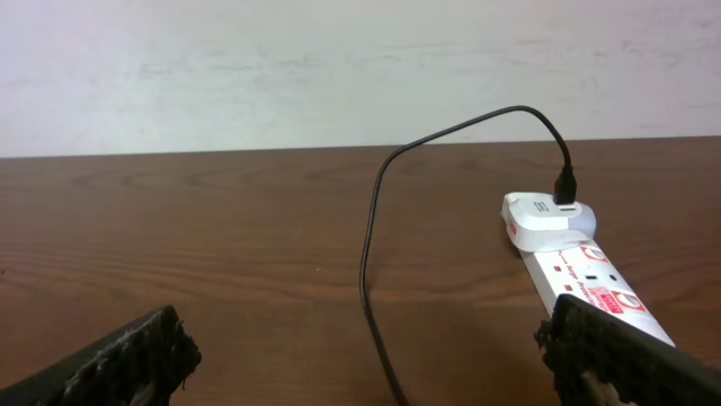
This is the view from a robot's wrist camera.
(1) After giving the photo a quarter turn to the left, is the gripper below or above the socket at (x=586, y=276)?
Solution: Below.
(2) For someone being photographed and looking back at this camera, is the charger at (x=549, y=221) on their right or left?
Solution: Left.
